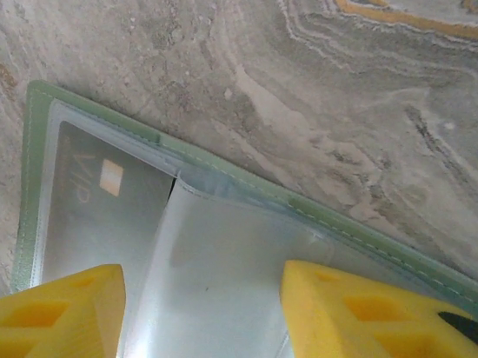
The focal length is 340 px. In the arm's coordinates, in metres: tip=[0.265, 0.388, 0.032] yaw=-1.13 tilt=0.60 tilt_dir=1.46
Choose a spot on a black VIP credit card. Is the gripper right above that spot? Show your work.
Black VIP credit card: pixel (109, 196)
Where the gripper would land: (217, 266)
Offset right in the picture ≈ -0.039 m
Offset up in the picture ≈ 0.017 m
Picture right, in the arm's axes = (cos(yaw), sin(yaw)) = (cos(-1.13), sin(-1.13)) = (0.427, -0.904)
Picture up, in the arm's axes = (-sin(yaw), cos(yaw)) = (0.904, 0.427)
Move = offset right * picture right + offset up * picture up = -0.039 * (0.427, -0.904) + 0.017 * (0.904, 0.427) = (-0.001, 0.043) m
Goal = tip + move = (0.265, 0.388) + (-0.001, 0.043) = (0.264, 0.431) m
Distance to move = sqrt((-0.001)^2 + 0.043^2) = 0.043 m
Lined up (within 0.02 m)? 0.043 >= 0.02, so no
